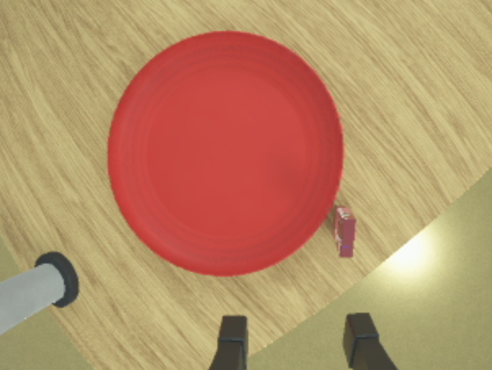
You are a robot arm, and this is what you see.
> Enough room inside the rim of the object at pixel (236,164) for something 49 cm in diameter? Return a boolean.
False
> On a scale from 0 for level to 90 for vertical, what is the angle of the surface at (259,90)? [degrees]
0
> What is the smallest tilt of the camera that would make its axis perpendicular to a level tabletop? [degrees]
12
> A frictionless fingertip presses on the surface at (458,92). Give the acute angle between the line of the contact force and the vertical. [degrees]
0
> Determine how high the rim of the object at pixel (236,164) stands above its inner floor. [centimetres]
3
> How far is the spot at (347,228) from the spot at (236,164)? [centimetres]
16
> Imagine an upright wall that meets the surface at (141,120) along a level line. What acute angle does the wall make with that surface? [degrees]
67
